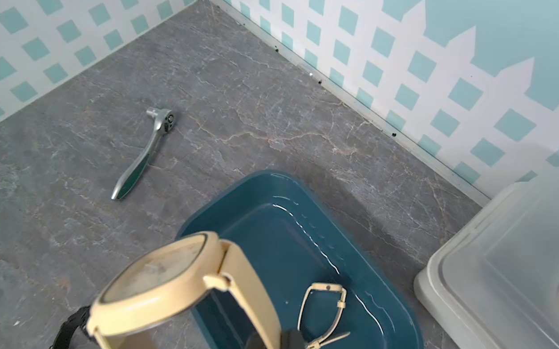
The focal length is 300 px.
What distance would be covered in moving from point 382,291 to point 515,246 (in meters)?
0.115

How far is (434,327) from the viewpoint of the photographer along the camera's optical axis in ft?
1.075

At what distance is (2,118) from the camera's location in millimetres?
529

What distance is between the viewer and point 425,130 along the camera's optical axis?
443mm

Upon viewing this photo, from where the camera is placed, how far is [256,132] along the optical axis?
458 mm

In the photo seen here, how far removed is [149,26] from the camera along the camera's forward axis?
0.635m

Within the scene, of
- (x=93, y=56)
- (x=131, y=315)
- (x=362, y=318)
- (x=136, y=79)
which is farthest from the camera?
(x=93, y=56)

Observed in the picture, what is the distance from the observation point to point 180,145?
0.450 meters

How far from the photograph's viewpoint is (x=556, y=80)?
0.298 m

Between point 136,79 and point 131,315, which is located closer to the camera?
point 131,315

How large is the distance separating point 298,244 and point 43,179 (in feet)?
1.240

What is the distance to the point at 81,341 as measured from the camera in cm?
32.6

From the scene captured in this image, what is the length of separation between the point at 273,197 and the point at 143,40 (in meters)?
0.401

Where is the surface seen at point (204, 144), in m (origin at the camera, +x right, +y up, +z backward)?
(-0.114, 0.041, -0.449)

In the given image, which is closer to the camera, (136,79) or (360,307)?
(360,307)

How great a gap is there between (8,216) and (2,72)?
0.806 feet

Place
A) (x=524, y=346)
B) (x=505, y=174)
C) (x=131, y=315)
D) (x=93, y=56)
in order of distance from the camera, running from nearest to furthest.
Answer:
(x=131, y=315) → (x=524, y=346) → (x=505, y=174) → (x=93, y=56)

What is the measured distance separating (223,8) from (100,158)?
380mm

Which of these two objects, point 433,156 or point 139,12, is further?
point 139,12

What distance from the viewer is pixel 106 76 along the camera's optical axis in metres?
0.521

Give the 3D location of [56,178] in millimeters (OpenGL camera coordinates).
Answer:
(-324, -6, -427)

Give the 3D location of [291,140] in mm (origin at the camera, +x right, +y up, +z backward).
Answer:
(18, 47, -450)

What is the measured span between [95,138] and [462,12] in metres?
0.507
